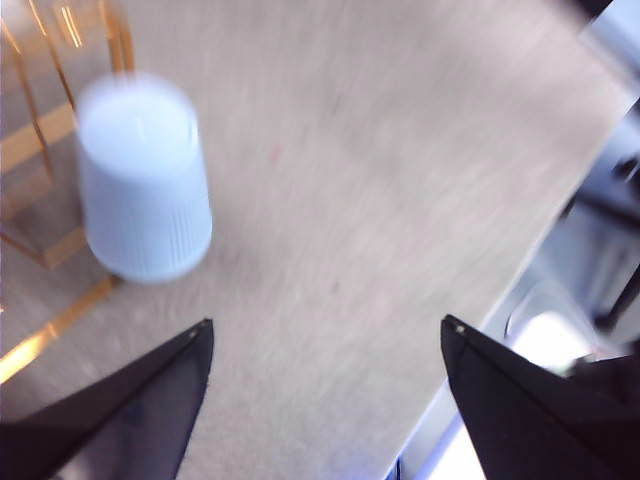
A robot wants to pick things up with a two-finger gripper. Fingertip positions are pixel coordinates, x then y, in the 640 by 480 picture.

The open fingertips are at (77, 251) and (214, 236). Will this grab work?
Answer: No

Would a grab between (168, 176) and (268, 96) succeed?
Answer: No

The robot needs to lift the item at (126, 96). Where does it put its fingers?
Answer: [[62, 185], [219, 169]]

